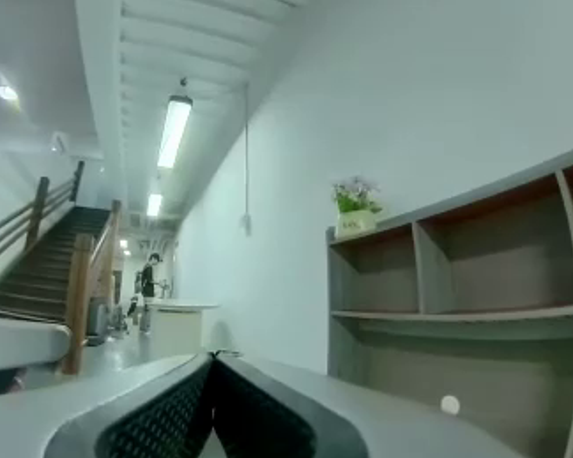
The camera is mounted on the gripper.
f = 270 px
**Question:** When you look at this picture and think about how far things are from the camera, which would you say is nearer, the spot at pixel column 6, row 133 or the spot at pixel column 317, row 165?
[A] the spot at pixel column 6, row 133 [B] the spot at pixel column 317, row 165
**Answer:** B

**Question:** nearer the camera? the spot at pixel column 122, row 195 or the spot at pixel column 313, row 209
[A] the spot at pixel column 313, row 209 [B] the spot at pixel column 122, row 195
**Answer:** A

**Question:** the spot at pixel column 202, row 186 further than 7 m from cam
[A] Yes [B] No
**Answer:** B

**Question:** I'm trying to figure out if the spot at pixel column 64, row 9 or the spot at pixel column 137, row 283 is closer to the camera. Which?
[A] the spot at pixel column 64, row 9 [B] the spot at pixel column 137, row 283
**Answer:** A

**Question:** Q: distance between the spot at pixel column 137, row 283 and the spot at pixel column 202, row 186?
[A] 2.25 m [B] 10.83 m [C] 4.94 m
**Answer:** A

